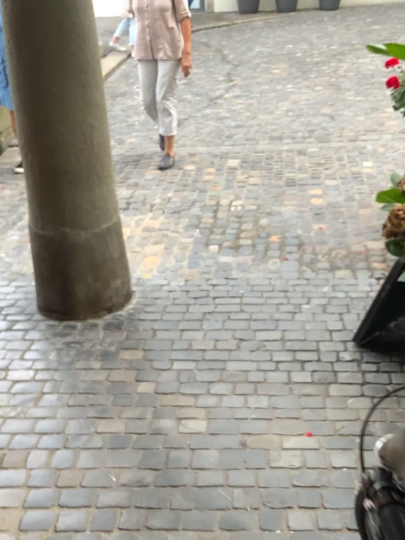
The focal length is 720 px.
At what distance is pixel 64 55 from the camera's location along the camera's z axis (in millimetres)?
2934

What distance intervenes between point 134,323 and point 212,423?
0.89 meters

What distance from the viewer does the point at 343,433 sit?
2.40 m

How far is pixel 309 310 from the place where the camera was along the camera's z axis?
329cm

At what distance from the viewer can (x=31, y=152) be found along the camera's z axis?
121 inches

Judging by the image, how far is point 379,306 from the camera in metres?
2.91

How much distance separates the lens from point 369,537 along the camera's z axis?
754mm

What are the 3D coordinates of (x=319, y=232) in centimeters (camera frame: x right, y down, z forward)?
(69, -22, 421)

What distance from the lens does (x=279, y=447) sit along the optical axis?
2344mm

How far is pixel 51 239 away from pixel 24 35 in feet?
2.82

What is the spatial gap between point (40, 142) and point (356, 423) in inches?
67.7

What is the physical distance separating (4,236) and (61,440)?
236 cm

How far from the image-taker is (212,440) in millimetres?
2404

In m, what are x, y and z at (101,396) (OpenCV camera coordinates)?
(-0.38, 0.48, 2.70)

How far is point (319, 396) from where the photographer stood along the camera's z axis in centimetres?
260

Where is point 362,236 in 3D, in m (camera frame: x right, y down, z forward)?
(0.93, -0.20, 4.15)
